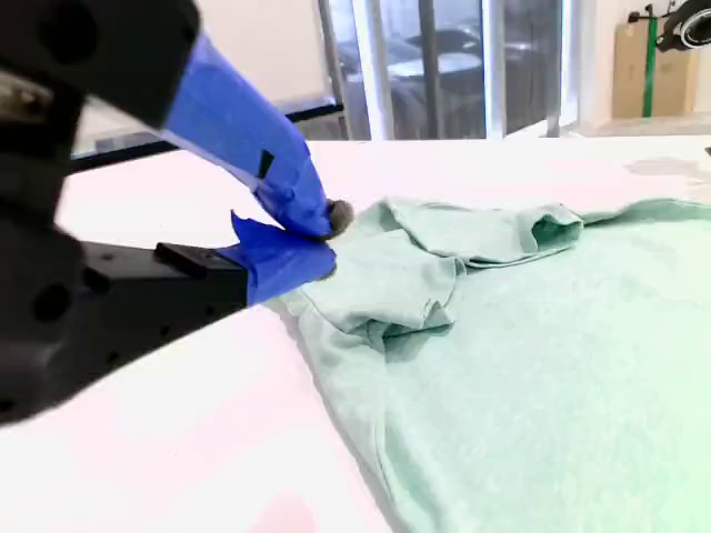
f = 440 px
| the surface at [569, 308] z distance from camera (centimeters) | 15.6 |
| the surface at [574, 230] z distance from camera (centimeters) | 20.9 |
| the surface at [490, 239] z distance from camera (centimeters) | 21.9 |
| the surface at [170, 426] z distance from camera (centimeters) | 13.0 |
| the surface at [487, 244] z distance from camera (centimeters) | 21.3 |
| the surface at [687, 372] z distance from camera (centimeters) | 11.7 |
